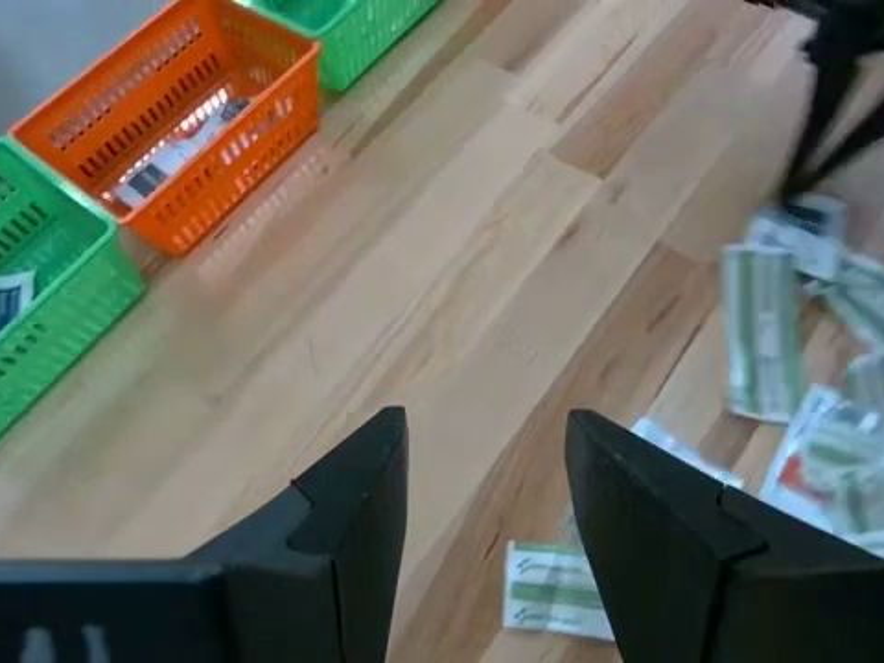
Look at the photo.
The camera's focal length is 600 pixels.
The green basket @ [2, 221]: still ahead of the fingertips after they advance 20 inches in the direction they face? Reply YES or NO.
NO.
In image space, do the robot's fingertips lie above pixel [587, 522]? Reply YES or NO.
YES.
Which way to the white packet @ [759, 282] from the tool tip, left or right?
right
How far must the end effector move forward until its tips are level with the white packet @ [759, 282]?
Close to 7.8 inches.
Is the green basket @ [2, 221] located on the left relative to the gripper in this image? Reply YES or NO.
YES.
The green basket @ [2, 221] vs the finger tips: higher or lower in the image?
The green basket @ [2, 221] is higher in the image.
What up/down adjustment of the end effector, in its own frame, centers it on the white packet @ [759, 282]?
It's 0.9 inches down in the gripper's frame.
